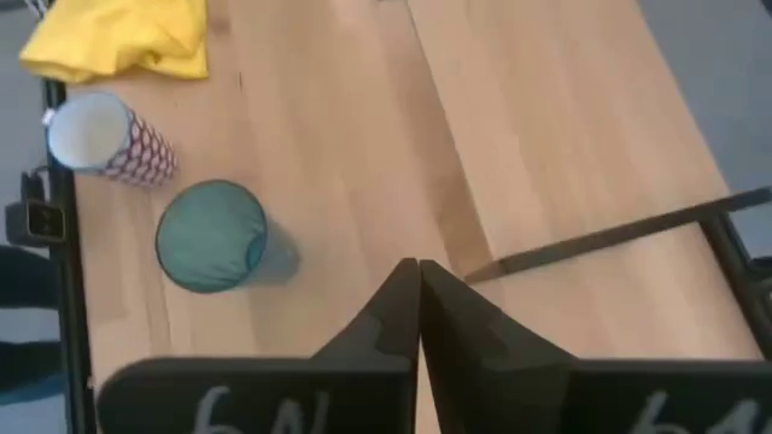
If one arm comes in from the left edge of the photo and another from the right, which arm is farther from the patterned mug, left or right? Answer in JSON.
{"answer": "right"}
If you scatter-plot the objects' pixel coordinates on matplotlib's default y-up axes without inverting them, which of the patterned mug or the teal cup is plotted higher? Answer in JSON.
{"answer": "the teal cup"}
When adding a border on one side to centre the patterned mug, which side gets the border, right or left? Answer in JSON.
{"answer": "left"}
